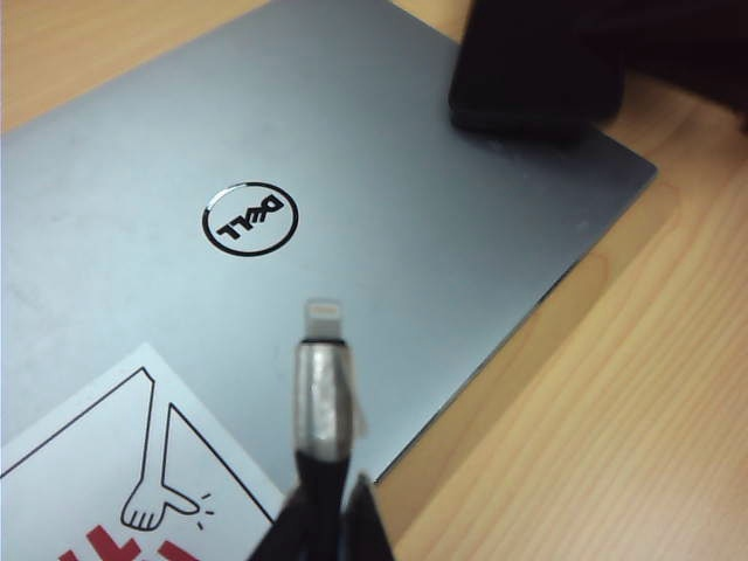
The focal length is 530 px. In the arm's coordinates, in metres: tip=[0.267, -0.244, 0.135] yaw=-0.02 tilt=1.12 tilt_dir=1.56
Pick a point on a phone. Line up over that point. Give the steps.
Phone: pixel (528, 75)
Where the gripper would land: (332, 494)
Gap right in the image ≈ 0.078 m
Gap up in the image ≈ 0.218 m
Image right, in the arm's axes = (cos(yaw), sin(yaw)) = (cos(-0.02), sin(-0.02)) = (1.000, -0.020)
Image up, in the arm's axes = (-sin(yaw), cos(yaw)) = (0.020, 1.000)
Move = gap right × image right + gap up × image up = 0.078 × (1.000, -0.020) + 0.218 × (0.020, 1.000) = (0.082, 0.216) m
Target = tip + move = (0.267, -0.244) + (0.082, 0.216) = (0.349, -0.028) m
Distance to move = √(0.082² + 0.216²) = 0.231 m
Lined up before moving (within 0.02 m)? 0.231 ≥ 0.02, so no
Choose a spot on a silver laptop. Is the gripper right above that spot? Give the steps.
Silver laptop: pixel (282, 163)
Where the gripper would land: (332, 494)
Gap right in the image ≈ -0.041 m
Gap up in the image ≈ 0.161 m
Image right, in the arm's axes = (cos(yaw), sin(yaw)) = (cos(-0.02), sin(-0.02)) = (1.000, -0.020)
Image up, in the arm's axes = (-sin(yaw), cos(yaw)) = (0.020, 1.000)
Move = gap right × image right + gap up × image up = -0.041 × (1.000, -0.020) + 0.161 × (0.020, 1.000) = (-0.038, 0.162) m
Target = tip + move = (0.267, -0.244) + (-0.038, 0.162) = (0.229, -0.082) m
Distance to move = √((-0.038)² + 0.162²) = 0.166 m
Lined up (within 0.02 m)? 0.166 ≥ 0.02, so no
